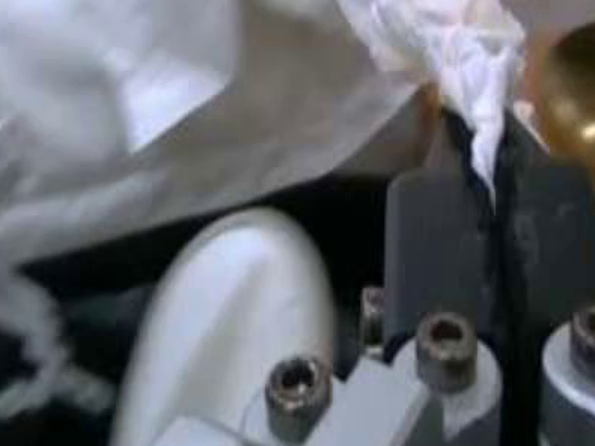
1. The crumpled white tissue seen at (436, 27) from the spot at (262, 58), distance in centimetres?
46.3 centimeters
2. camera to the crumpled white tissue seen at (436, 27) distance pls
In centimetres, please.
13.3 centimeters
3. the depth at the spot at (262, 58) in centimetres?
58.8 centimeters
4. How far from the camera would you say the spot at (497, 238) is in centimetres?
11.3 centimeters
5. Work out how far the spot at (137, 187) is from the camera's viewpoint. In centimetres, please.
62.7 centimeters
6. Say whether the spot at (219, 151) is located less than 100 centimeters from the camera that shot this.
Yes
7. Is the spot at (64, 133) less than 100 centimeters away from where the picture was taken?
Yes
